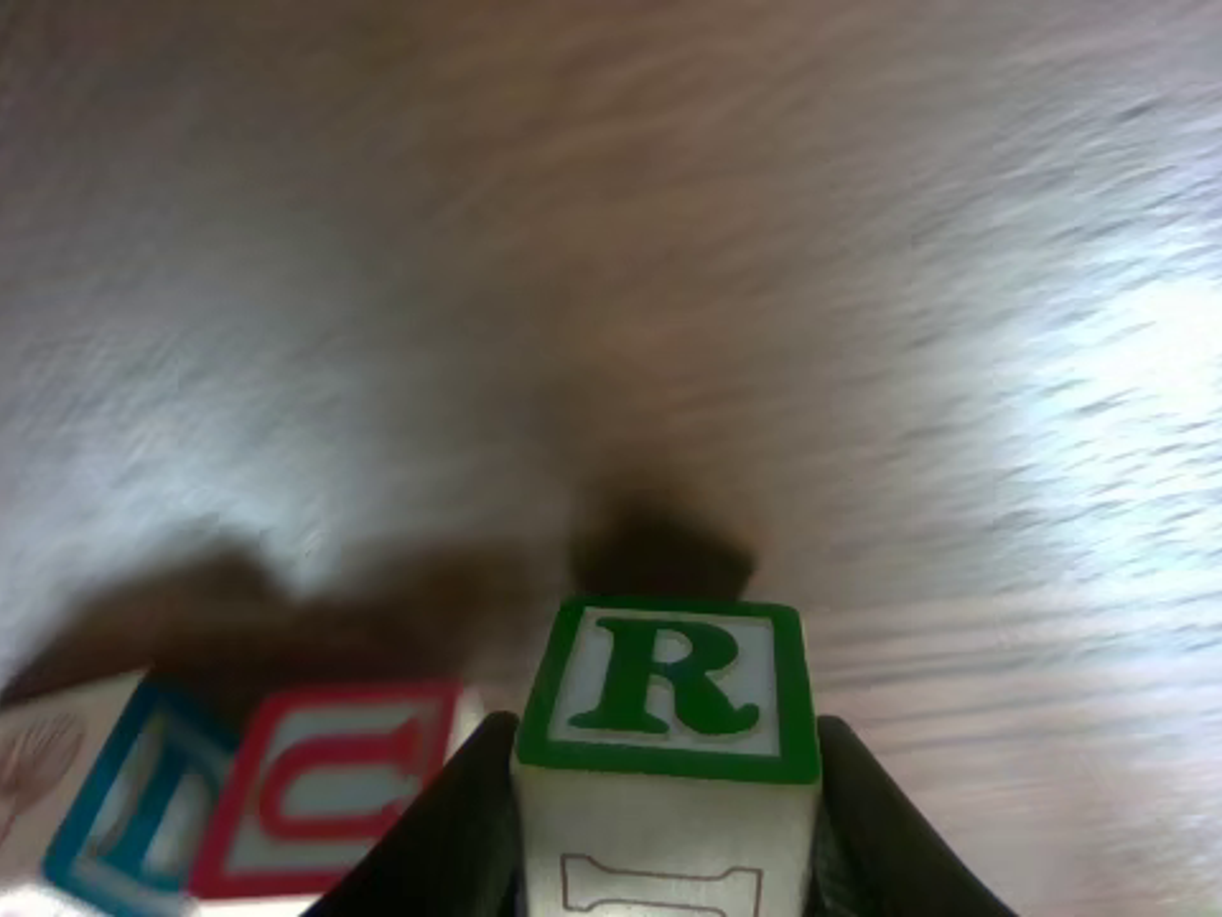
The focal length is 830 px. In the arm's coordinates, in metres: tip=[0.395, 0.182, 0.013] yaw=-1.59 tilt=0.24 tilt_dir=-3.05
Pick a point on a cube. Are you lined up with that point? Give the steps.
Cube: at (670, 739)
Spot straight below the gripper: (657, 758)
Offset right in the picture ≈ 0.001 m
Offset up in the picture ≈ 0.016 m
Picture right, in the arm's axes = (cos(yaw), sin(yaw)) = (cos(-1.59), sin(-1.59)) = (-0.019, -1.000)
Picture up, in the arm's axes = (-sin(yaw), cos(yaw)) = (1.000, -0.019)
Move = offset right × picture right + offset up × picture up = 0.001 × (-0.019, -1.000) + 0.016 × (1.000, -0.019) = (0.016, -0.001) m
Goal = tip + move = (0.395, 0.182) + (0.016, -0.001) = (0.411, 0.181) m
Length of the move = √(0.016² + (-0.001)²) = 0.016 m
Lined up (within 0.02 m)? 0.016 < 0.02, so yes
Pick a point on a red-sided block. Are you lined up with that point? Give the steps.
Red-sided block: at (347, 742)
Spot straight below the gripper: (657, 758)
Offset right in the picture ≈ -0.040 m
Offset up in the picture ≈ -0.008 m
Picture right, in the arm's axes = (cos(yaw), sin(yaw)) = (cos(-1.59), sin(-1.59)) = (-0.019, -1.000)
Picture up, in the arm's axes = (-sin(yaw), cos(yaw)) = (1.000, -0.019)
Move = offset right × picture right + offset up × picture up = -0.040 × (-0.019, -1.000) + (-0.008) × (1.000, -0.019) = (-0.007, 0.040) m
Goal = tip + move = (0.395, 0.182) + (-0.007, 0.040) = (0.388, 0.222) m
Length of the move = √((-0.007)² + 0.040²) = 0.041 m
Lined up (within 0.02 m)? 0.041 ≥ 0.02, so no
